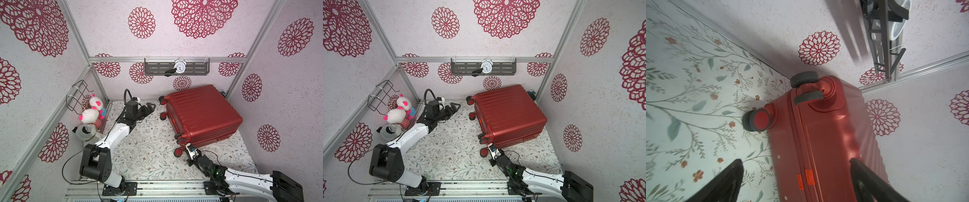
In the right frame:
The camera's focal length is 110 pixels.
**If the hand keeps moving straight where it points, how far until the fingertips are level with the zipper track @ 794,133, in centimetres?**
14.3 cm.

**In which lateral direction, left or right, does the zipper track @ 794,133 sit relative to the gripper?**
Left.

